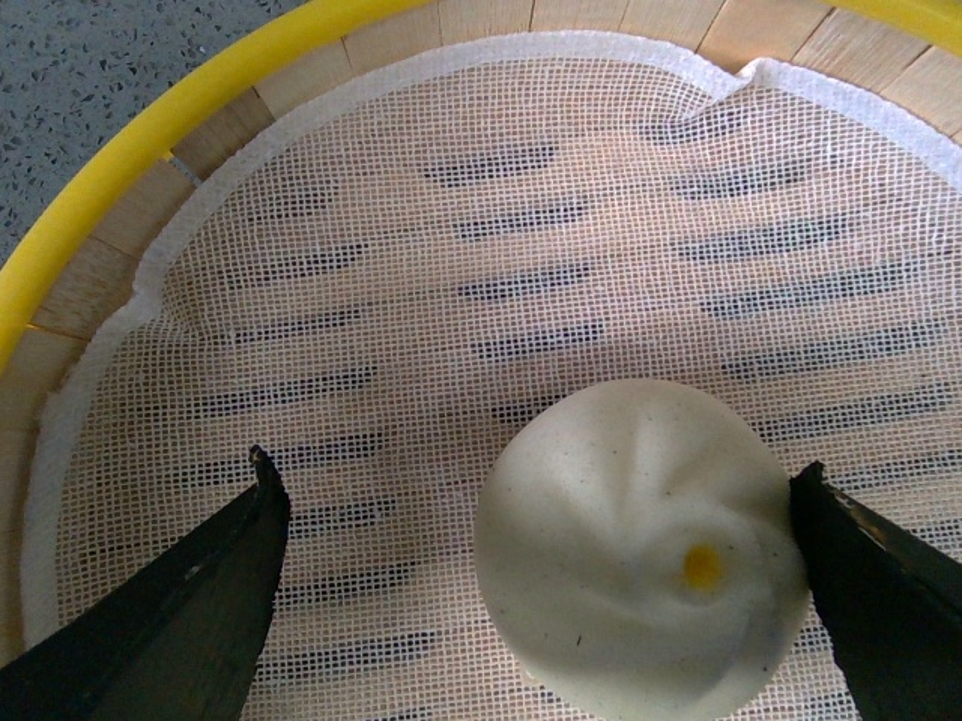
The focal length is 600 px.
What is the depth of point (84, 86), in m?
0.168
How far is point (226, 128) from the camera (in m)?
0.102
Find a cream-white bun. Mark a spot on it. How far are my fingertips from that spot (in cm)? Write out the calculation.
Where the fingertips would meet: pixel (532, 495), depth: about 10.2 cm
Cream-white bun: pixel (639, 549), depth: about 8.3 cm
Ahead = object depth - fingertip depth = 8.3 - 10.2 = -1.9 cm
Right of the fingertips: about 1.3 cm
Down from the fingertips: about 0.4 cm
Distance = sqrt(ahead^2 + right^2 + down^2) = sqrt((-1.9)^2 + 1.3^2 + 0.4^2) = 2.3 cm
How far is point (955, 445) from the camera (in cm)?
12.3
